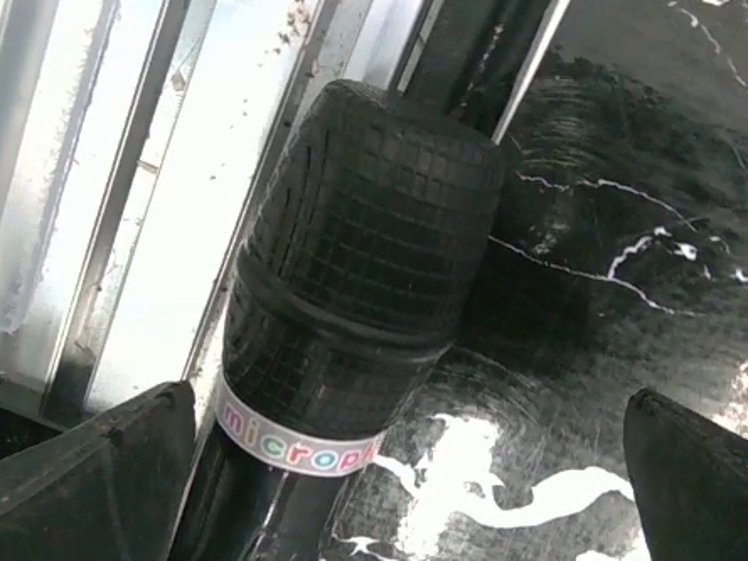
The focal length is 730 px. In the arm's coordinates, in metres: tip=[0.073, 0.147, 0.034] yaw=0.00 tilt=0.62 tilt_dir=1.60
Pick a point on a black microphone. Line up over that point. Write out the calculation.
Black microphone: at (364, 270)
Spot straight below the gripper: (404, 405)
Offset right in the image ≈ -0.006 m
Offset up in the image ≈ 0.031 m
Image right, in the arm's axes = (cos(yaw), sin(yaw)) = (cos(0.00), sin(0.00)) = (1.000, 0.000)
Image up, in the arm's axes = (-sin(yaw), cos(yaw)) = (0.000, 1.000)
Move = offset right × image right + offset up × image up = -0.006 × (1.000, 0.000) + 0.031 × (0.000, 1.000) = (-0.006, 0.031) m
New position = tip + move = (0.073, 0.147) + (-0.006, 0.031) = (0.067, 0.178) m
Distance to move = √((-0.006)² + 0.031²) = 0.032 m
Already lined up (within 0.02 m)? 0.032 ≥ 0.02, so no
